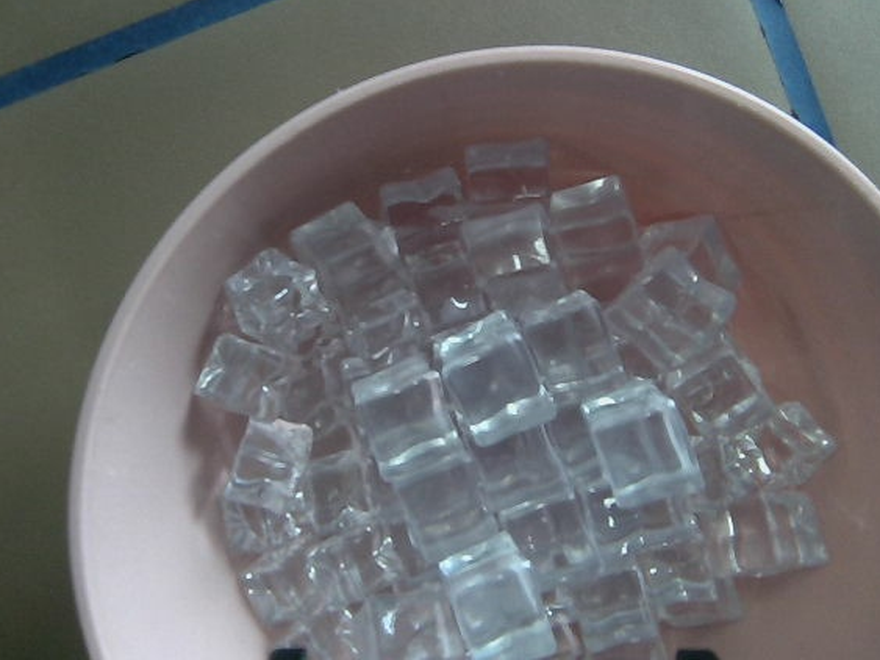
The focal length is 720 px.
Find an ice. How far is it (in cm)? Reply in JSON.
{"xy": [490, 581], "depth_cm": 20.0}
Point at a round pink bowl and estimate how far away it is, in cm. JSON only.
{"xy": [829, 319], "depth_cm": 19.0}
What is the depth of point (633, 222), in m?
0.205
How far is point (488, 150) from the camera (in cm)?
19.9
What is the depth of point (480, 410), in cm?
19.4
